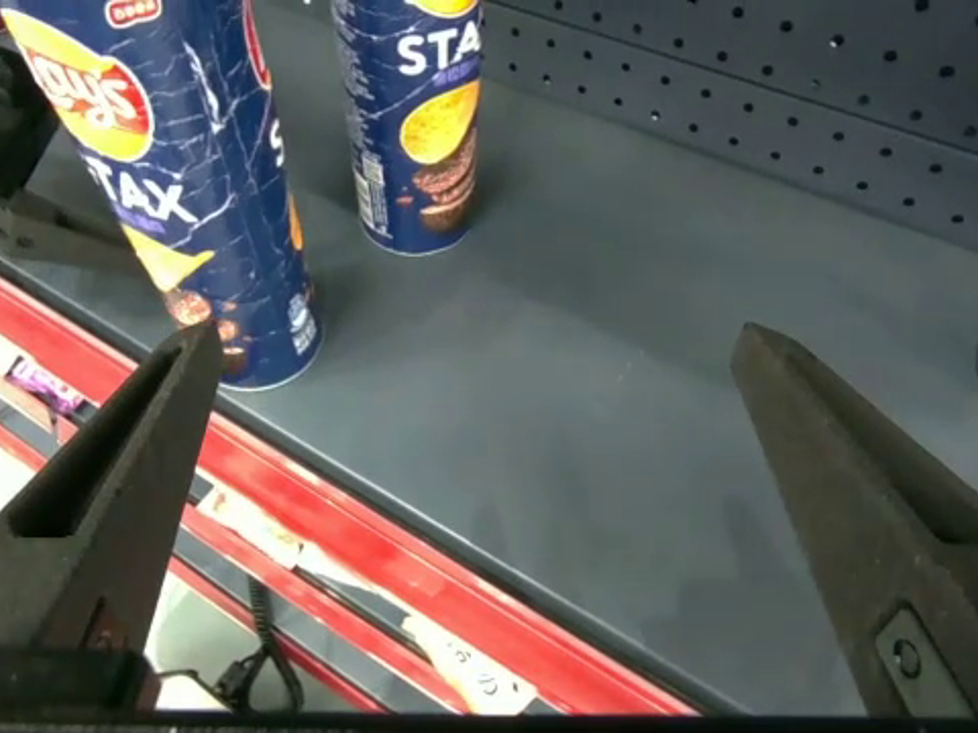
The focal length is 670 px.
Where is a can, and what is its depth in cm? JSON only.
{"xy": [151, 74], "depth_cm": 17.4}
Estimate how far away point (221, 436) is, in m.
0.32
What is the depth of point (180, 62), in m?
0.17
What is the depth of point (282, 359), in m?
0.31
